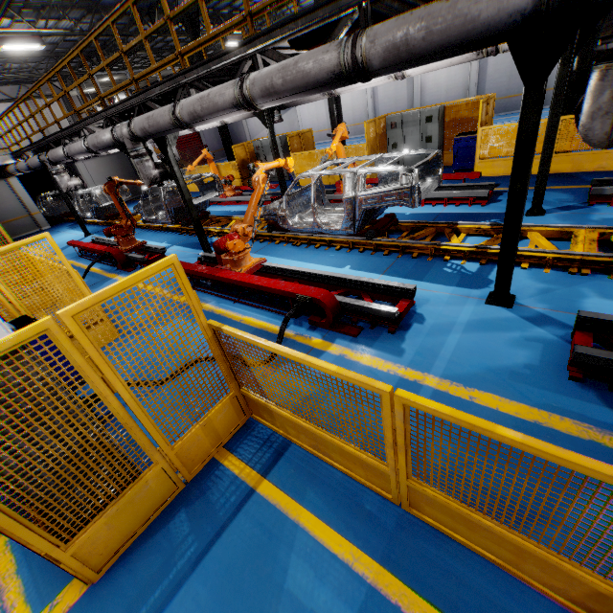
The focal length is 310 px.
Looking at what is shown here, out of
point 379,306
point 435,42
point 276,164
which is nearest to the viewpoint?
point 435,42

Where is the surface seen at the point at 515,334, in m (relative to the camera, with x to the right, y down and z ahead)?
(2.83, 0.38, 4.15)

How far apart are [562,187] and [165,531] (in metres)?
11.1

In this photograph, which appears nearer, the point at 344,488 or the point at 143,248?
the point at 344,488

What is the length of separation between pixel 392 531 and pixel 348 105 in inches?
1265

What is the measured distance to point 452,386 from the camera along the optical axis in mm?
3664

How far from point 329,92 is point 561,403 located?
361 inches

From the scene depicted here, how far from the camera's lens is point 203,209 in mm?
12703

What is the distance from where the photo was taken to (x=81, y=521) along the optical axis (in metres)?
2.64

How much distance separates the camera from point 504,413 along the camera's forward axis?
3.25 meters

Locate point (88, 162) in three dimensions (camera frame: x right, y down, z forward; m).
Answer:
(-15.16, -10.03, 21.33)

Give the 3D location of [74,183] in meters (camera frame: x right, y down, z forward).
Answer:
(-9.35, -4.96, 12.34)

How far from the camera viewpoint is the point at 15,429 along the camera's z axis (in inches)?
85.3

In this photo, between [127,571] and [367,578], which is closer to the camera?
[367,578]

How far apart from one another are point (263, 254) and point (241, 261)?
6.11 feet

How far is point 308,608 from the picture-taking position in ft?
7.51

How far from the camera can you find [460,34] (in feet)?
9.90

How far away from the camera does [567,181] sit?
8469mm

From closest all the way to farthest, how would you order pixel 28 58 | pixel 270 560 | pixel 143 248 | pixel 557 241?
pixel 270 560
pixel 557 241
pixel 143 248
pixel 28 58

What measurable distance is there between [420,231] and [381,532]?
627cm

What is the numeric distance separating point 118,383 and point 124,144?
7.92 meters

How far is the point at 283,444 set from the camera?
347 cm

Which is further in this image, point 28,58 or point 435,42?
point 28,58
